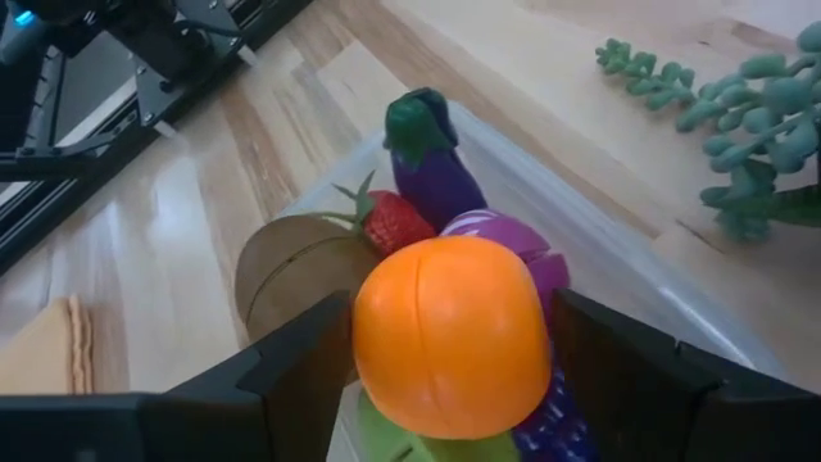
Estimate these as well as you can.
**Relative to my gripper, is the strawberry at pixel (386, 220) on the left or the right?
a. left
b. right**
a. left

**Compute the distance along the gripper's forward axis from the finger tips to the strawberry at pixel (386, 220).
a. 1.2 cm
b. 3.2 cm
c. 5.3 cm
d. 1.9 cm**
c. 5.3 cm

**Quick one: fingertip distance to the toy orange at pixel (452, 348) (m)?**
0.019 m

